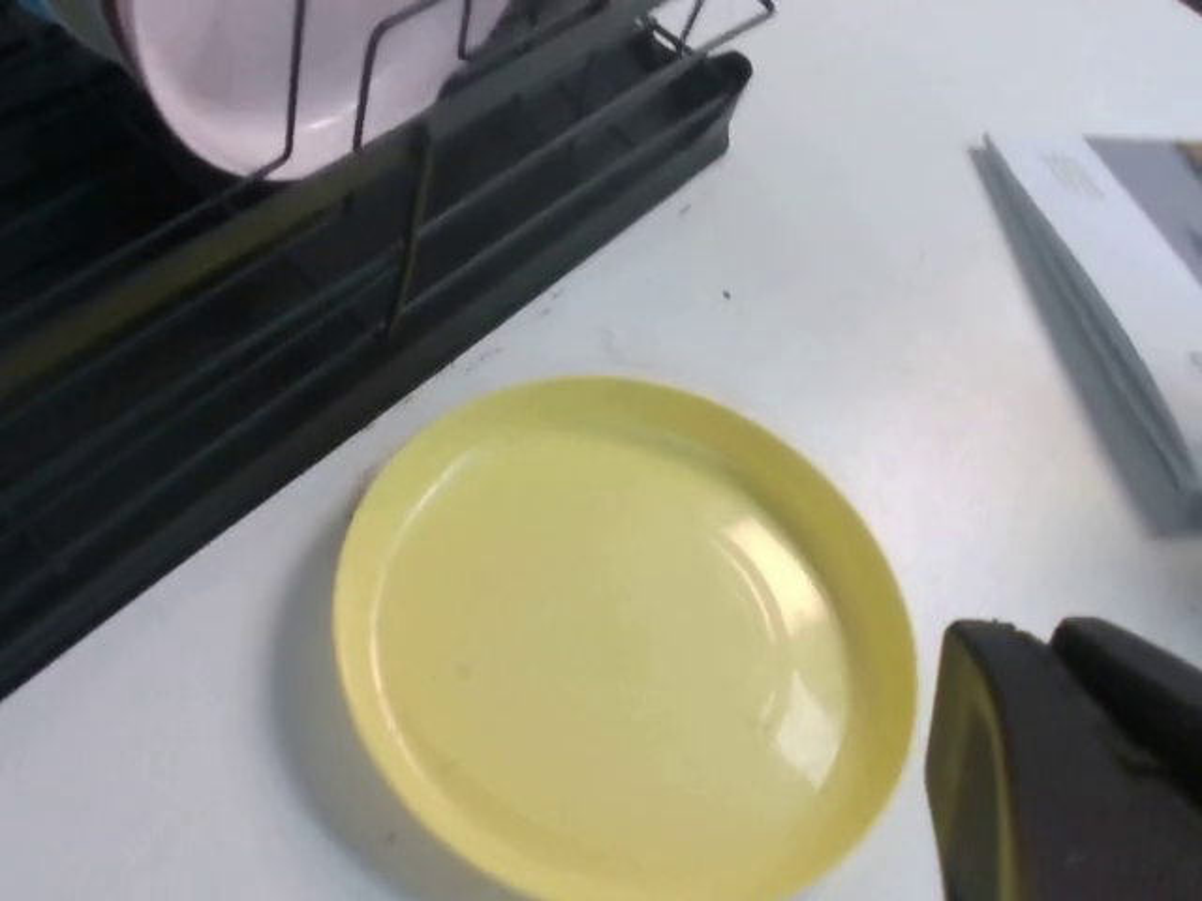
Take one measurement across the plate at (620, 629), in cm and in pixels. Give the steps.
Real span ≈ 17.8 cm
Opposite edges: (333, 639), (911, 639)
Apparent span = 911 − 333 = 578 px
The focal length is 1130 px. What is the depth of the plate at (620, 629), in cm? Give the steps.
Depth = focal length × real span / apparent span = 1130 × 17.8 / 578 = 34.8 cm
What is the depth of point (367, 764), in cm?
33.0
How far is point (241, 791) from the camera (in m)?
0.322
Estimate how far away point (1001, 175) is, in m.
0.514
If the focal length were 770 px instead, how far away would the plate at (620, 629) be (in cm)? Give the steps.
Depth = focal length × real span / apparent span = 770 × 17.8 / 578 = 23.7 cm
